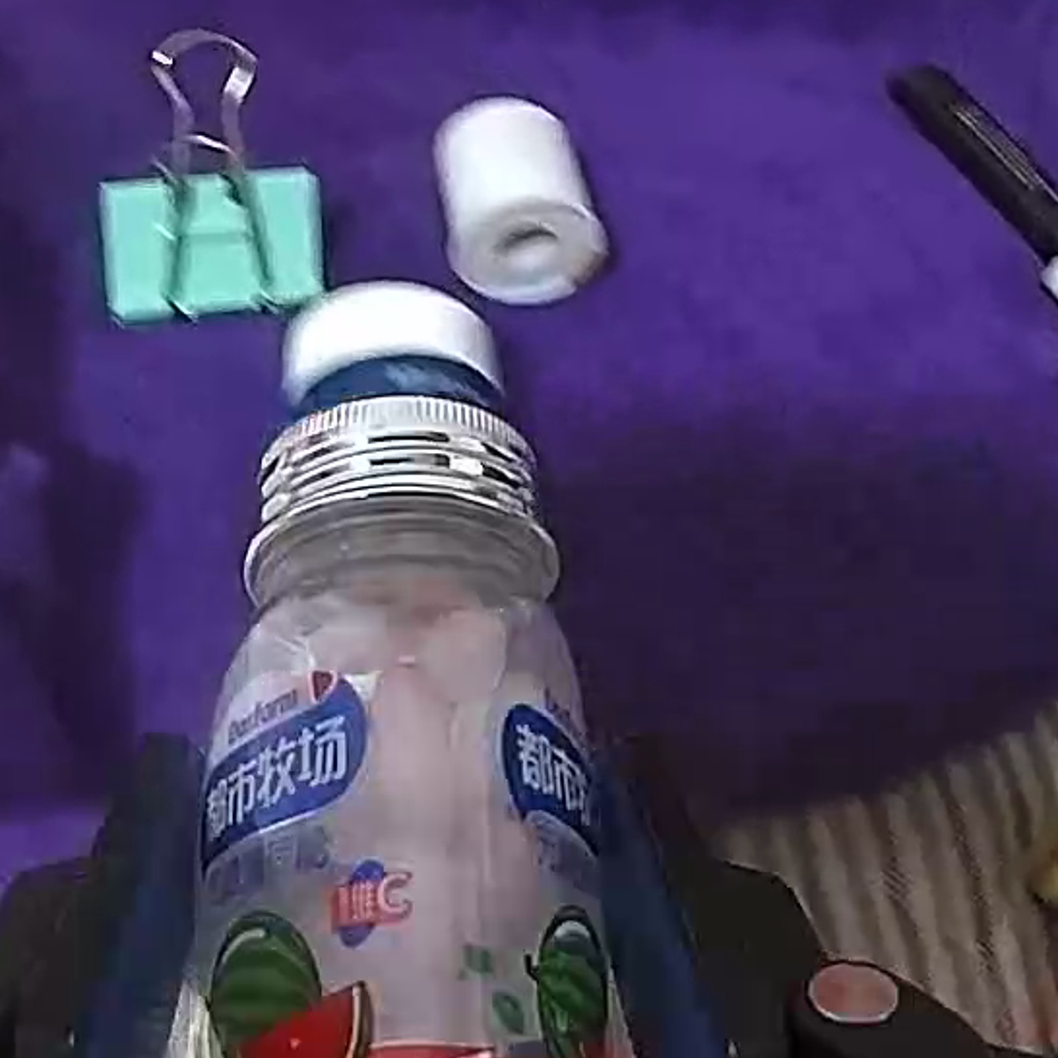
Input: For the white roll near (528, 235), is its width over 60mm? (yes/no)
Output: no
Input: What's the distance from my viewpoint to the green binder clip? Give it in mm. A rough figure will do. Just the number.
Output: 226
Input: Estimate how far from the lens the white roll near (528, 235) is. Give it in mm. A rough figure will do. Just the number.
Output: 231
Input: Longest visible extent of the white roll near (528, 235)? Give it in mm. A rough figure will do. Just the number.
Output: 43
